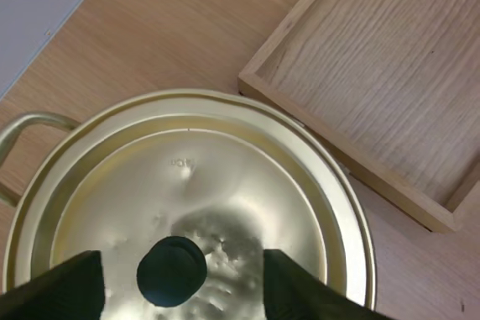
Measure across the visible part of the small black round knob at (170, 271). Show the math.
Physical size ≈ 2.4 cm
Opposite edges: (149, 250), (193, 294)
Size in the image = √((193 - 149)² + (294 - 250)²) = 62 px
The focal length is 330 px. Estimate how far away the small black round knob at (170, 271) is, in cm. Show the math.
Distance = focal length × physical size / size in the image = 330 × 2.4 / 62 = 12.8 cm
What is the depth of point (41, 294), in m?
0.08
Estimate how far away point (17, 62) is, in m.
0.26
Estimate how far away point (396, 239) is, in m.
0.21
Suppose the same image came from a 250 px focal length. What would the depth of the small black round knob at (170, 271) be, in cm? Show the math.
Distance = focal length × physical size / size in the image = 250 × 2.4 / 62 = 9.7 cm
